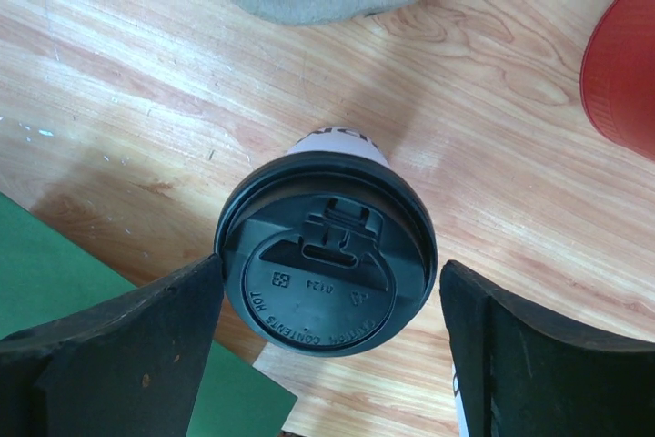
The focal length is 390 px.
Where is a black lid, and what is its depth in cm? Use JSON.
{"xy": [325, 245], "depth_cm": 13.2}
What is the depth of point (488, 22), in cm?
21.4
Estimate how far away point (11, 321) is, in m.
0.192
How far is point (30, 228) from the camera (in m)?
0.210
